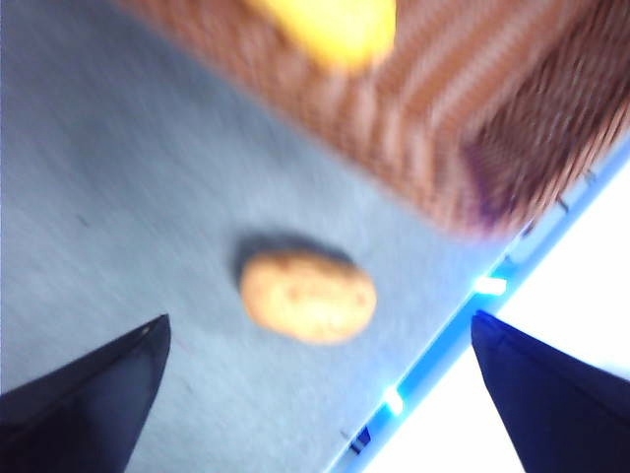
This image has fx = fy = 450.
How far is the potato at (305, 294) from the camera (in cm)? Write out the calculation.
Physical size ≈ 9.5 cm
Edges: (239, 275), (372, 314)
Size in pixels = √((372 − 239)² + (314 − 275)²) = 139 px
Distance from the camera = focal length × physical size ÷ size in pixels = 450 × 9.5 ÷ 139 = 30.8 cm
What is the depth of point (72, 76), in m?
0.309
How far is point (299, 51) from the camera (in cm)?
23.9
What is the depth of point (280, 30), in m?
0.240
